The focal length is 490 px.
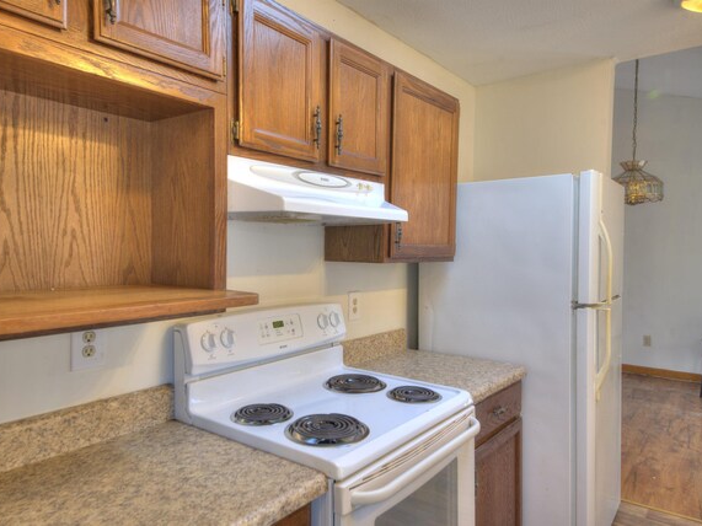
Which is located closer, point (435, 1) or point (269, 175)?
point (269, 175)

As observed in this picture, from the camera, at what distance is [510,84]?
2.76 meters

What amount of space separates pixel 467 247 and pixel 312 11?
116 centimetres

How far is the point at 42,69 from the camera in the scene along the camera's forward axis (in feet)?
3.02

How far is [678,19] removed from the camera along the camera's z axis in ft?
6.58

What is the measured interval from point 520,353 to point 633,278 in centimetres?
384

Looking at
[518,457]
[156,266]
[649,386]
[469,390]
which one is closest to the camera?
[156,266]

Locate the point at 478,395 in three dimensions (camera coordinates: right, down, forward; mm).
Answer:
(445, 460, 1731)

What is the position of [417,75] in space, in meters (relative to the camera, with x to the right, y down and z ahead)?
(0.32, -0.91, 2.39)

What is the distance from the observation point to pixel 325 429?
1265 millimetres

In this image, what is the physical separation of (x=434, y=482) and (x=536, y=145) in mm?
1920

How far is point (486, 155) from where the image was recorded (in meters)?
2.85

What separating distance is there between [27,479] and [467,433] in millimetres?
1153

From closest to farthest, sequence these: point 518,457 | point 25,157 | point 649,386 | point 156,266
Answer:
point 25,157
point 156,266
point 518,457
point 649,386

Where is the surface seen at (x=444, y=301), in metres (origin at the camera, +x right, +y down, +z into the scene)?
(0.44, 0.18, 2.32)

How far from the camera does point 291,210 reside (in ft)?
3.87

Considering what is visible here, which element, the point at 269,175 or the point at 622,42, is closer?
the point at 269,175

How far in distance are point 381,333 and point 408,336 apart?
270 millimetres

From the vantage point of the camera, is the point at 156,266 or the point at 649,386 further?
the point at 649,386

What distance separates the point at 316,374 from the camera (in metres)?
1.76

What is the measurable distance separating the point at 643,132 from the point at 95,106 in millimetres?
5425

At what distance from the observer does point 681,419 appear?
3.94 m

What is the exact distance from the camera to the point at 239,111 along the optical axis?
1.26 metres
